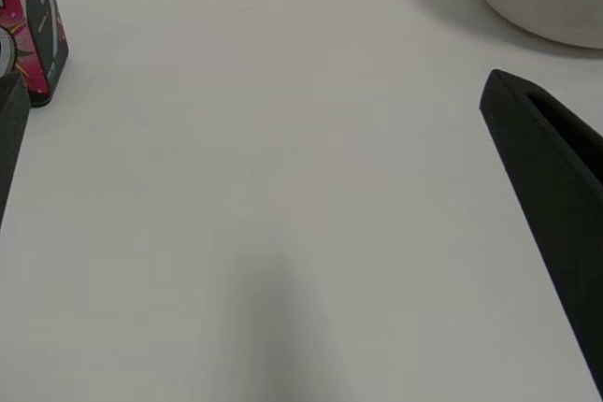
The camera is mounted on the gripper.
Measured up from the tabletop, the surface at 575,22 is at 1.9 cm.
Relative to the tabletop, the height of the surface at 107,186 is 0.0 cm.
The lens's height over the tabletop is 18.0 cm.
